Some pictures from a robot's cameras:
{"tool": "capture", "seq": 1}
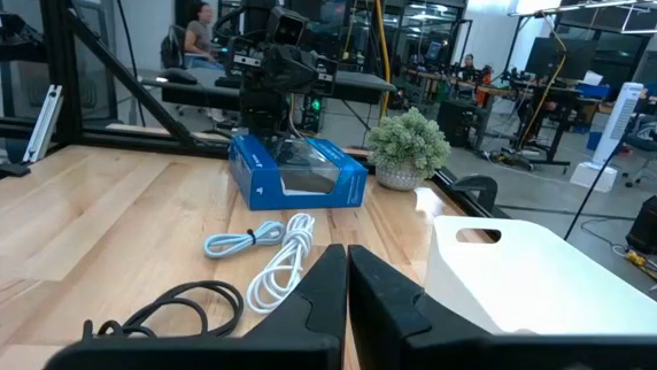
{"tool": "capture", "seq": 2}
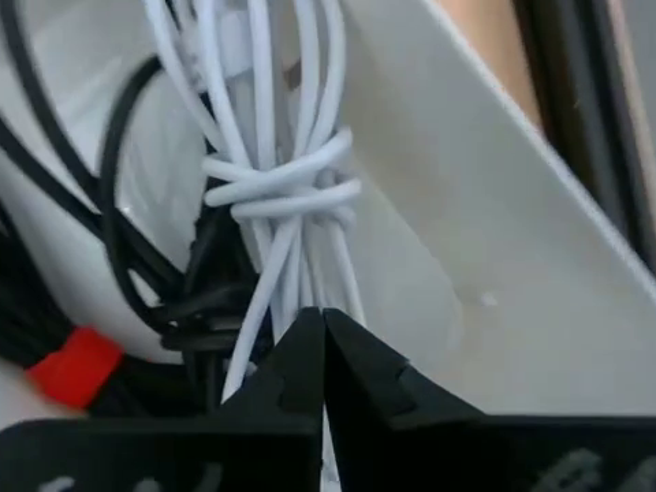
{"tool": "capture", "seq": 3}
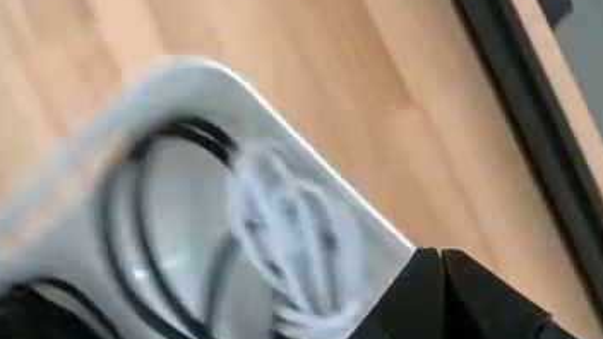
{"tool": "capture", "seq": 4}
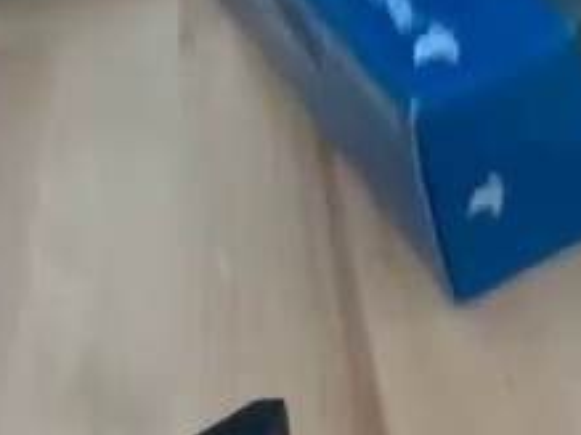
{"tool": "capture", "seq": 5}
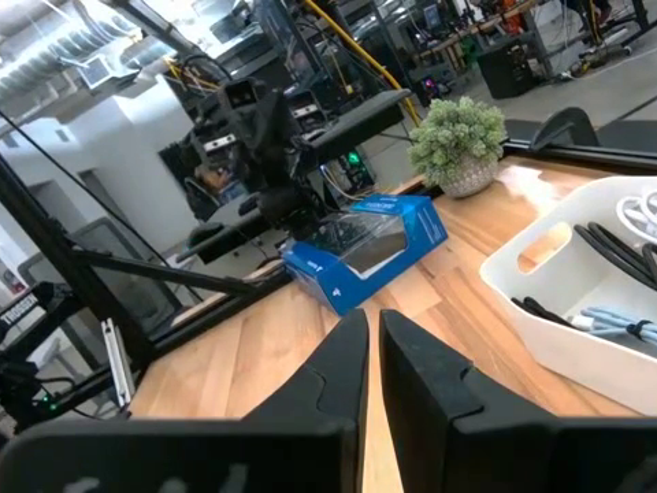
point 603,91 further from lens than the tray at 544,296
yes
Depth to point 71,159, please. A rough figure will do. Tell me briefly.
The distance from the camera to point 71,159 is 4.8 m.
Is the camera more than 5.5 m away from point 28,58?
no
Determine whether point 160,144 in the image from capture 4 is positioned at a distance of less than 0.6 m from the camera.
yes
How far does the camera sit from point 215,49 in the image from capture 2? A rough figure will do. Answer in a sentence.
Along the camera's viewing axis, point 215,49 in the image from capture 2 is 0.1 m out.
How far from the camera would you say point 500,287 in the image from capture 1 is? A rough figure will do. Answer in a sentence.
The distance from the camera to point 500,287 in the image from capture 1 is 0.4 m.
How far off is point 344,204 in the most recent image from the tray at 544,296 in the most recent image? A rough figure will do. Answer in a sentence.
Between the tray at 544,296 in the most recent image and point 344,204 in the most recent image, the distance is 0.4 m.
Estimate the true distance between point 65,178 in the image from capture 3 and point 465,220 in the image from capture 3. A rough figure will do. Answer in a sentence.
Point 465,220 in the image from capture 3 lies at a distance from point 65,178 in the image from capture 3 of about 0.2 m.
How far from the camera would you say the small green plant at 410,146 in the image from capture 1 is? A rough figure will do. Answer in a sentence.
The small green plant at 410,146 in the image from capture 1 lies at roughly 0.6 m from the camera.
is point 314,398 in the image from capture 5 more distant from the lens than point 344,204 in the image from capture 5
no
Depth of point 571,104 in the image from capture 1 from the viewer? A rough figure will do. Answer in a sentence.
Looking through the camera, point 571,104 in the image from capture 1 is about 4.3 m away.
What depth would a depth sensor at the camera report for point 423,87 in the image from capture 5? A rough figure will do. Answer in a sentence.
Along the camera's viewing axis, point 423,87 in the image from capture 5 is 5.2 m out.
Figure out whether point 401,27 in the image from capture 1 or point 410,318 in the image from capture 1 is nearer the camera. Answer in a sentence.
Weighing point 410,318 in the image from capture 1 against point 401,27 in the image from capture 1 for camera distance, the nearer is point 410,318 in the image from capture 1.
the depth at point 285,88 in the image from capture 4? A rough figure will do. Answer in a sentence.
Point 285,88 in the image from capture 4 has a depth from the camera of 0.3 m.
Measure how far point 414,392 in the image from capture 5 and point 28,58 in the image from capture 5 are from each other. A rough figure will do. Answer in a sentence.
As the crow flies, point 414,392 in the image from capture 5 to point 28,58 in the image from capture 5 is 5.0 m.
